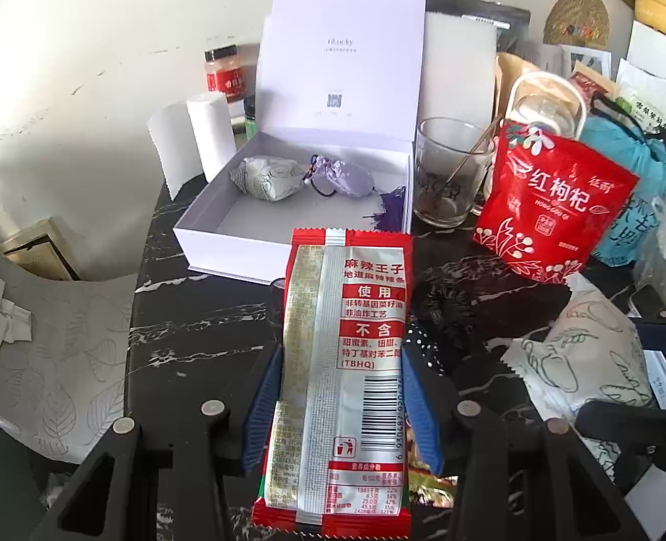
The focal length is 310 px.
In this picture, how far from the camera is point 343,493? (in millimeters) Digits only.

88

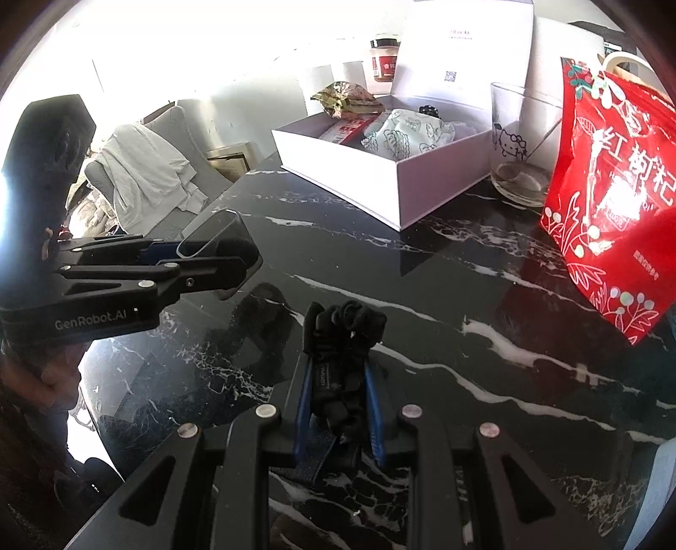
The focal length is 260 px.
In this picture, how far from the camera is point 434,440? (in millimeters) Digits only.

62

